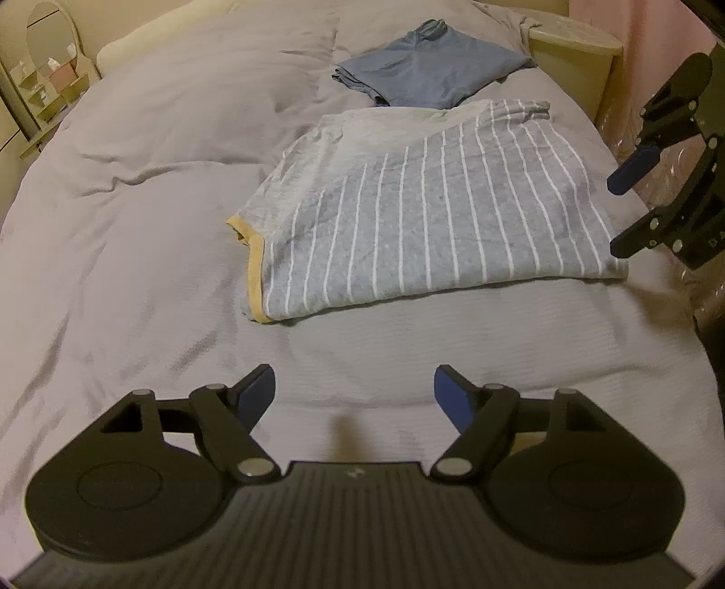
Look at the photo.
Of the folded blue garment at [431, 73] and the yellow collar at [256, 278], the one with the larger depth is the folded blue garment.
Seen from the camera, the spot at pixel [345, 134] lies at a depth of 13.1 in.
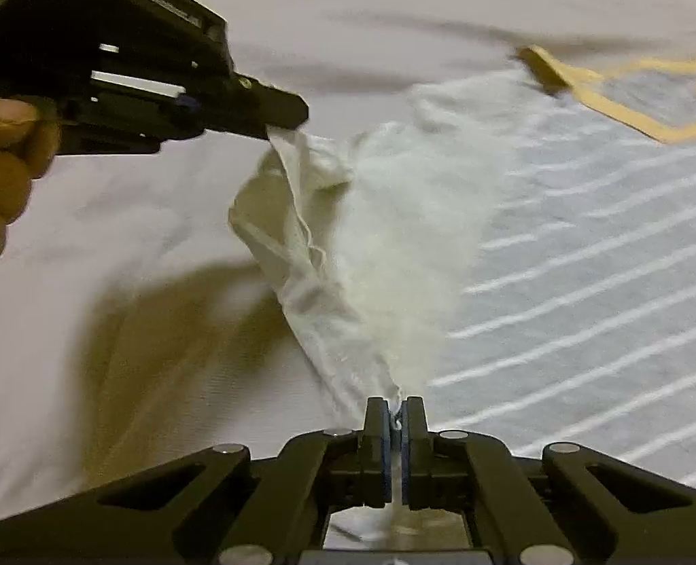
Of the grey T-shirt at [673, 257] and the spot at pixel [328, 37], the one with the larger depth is the spot at pixel [328, 37].
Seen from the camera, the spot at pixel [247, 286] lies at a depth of 9.8 in.
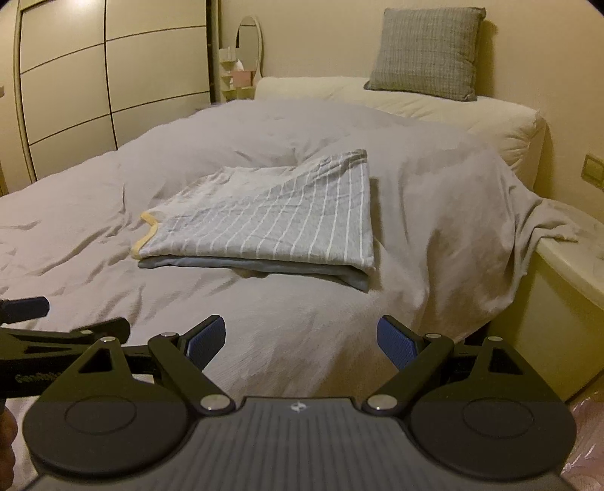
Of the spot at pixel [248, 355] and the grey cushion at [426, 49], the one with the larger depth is the grey cushion at [426, 49].
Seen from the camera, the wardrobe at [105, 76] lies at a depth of 49.7 in.
